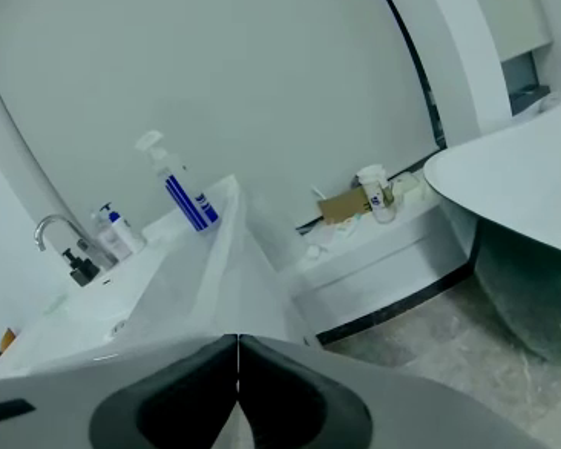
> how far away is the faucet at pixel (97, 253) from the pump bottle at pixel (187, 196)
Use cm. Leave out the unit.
43.3
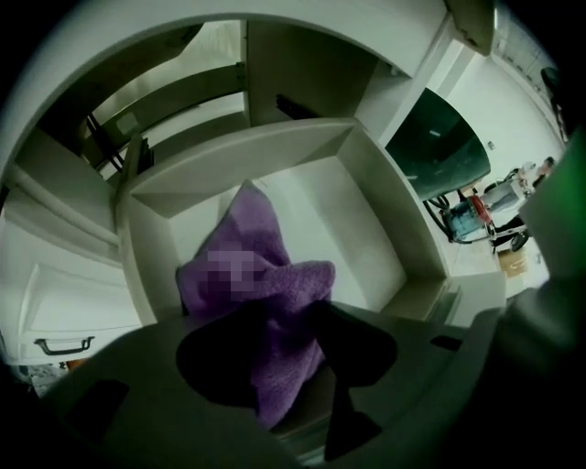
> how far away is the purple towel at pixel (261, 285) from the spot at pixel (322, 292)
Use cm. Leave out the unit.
4.6
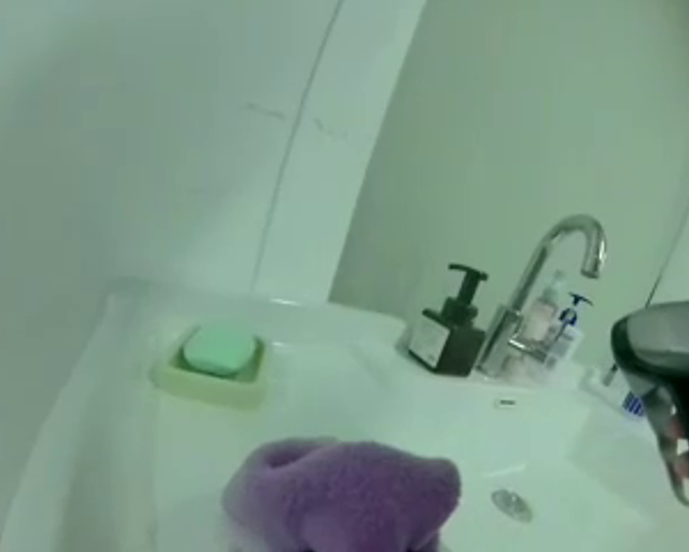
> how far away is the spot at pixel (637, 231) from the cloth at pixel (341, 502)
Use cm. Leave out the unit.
141.9
